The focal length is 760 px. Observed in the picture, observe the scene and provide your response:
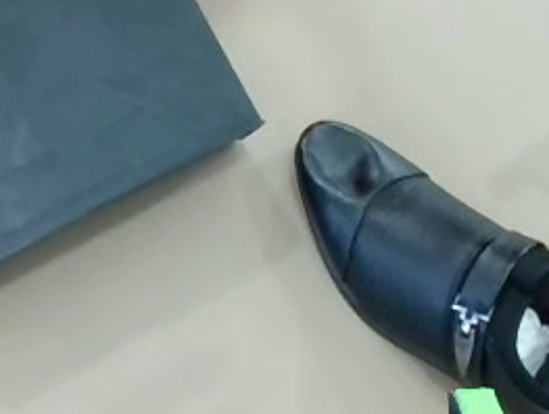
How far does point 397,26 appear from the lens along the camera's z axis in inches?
22.23

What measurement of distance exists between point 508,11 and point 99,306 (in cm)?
39.8

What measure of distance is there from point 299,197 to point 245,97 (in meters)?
0.087

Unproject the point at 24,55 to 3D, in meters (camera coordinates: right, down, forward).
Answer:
(-0.142, -0.087, 0.410)

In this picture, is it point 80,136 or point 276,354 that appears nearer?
point 80,136

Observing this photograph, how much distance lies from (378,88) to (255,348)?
209 mm

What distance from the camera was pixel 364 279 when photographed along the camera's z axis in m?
0.456

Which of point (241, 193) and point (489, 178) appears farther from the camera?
point (489, 178)

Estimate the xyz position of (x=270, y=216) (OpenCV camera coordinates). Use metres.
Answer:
(-0.003, 0.006, 0.492)

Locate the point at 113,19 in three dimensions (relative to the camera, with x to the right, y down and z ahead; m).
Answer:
(-0.093, -0.110, 0.429)

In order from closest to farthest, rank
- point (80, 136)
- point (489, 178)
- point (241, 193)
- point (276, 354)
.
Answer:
point (80, 136) < point (276, 354) < point (241, 193) < point (489, 178)

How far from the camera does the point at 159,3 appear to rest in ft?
1.439

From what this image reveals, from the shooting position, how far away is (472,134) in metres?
0.542

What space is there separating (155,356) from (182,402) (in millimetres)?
32

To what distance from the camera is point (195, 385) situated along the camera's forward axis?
444 mm

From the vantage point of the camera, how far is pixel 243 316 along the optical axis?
0.466 m

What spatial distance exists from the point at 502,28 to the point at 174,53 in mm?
289

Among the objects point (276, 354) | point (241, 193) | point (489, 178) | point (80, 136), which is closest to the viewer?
point (80, 136)

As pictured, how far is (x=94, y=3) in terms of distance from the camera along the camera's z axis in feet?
1.400

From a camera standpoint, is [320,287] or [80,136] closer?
[80,136]

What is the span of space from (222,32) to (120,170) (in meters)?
0.166

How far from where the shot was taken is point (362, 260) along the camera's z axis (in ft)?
1.495

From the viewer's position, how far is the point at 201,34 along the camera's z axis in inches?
17.46
